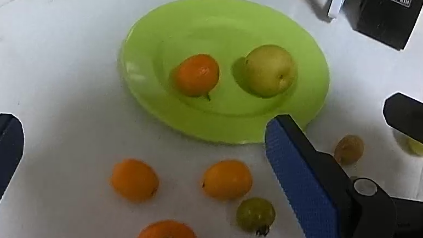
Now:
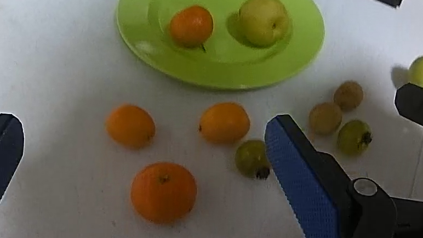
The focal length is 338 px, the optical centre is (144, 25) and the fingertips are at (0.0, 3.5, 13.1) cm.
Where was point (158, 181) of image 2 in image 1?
out of view
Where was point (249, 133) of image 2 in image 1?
[251, 190]
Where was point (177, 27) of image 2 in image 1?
[183, 76]
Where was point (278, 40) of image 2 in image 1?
[283, 91]
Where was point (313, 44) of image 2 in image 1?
[317, 95]
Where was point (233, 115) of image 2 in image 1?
[236, 173]
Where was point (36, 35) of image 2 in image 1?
[37, 69]
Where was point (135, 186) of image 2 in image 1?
out of view
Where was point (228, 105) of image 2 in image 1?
[232, 162]
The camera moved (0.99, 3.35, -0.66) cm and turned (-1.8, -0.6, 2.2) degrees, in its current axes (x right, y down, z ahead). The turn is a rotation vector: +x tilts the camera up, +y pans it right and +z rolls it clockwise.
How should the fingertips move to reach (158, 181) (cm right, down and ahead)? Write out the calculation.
Match in image 1: out of view, so can't triangulate
Depth by eye ~ 18.9 cm
Right of the camera ~ 0.9 cm
Down from the camera ~ 9.4 cm
From the fingertips = (right, down, depth) - fingertips = (0.9, 9.4, 18.9) - (0.0, 3.5, 13.1) = (0.9, 5.9, 5.8) cm
If I closed now, would that point be between the fingertips? no
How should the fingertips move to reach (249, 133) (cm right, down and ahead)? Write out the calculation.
Match in image 1: (251, 190)
Lens distortion: too large to triangulate
Depth by eye ~ 25.1 cm
Right of the camera ~ 8.4 cm
Down from the camera ~ 8.6 cm
From the fingertips = (right, down, depth) - fingertips = (8.4, 8.6, 25.1) - (0.0, 3.5, 13.1) = (8.4, 5.1, 12.0) cm
If I closed now, would that point be between the fingertips? no
